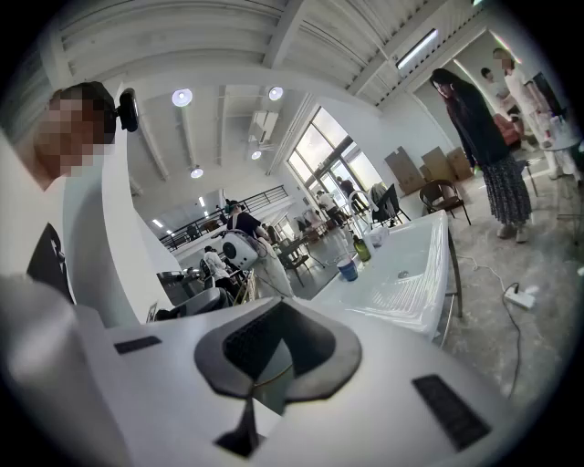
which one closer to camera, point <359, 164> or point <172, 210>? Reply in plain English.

Point <359, 164>, by the look of it.

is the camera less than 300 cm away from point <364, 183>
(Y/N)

N

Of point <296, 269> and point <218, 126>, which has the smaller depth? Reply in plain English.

Looks like point <296, 269>.

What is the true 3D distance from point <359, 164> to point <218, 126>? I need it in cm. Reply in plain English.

548 cm or so.

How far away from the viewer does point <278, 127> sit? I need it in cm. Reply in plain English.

That's 503 cm.

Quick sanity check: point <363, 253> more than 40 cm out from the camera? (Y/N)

Y

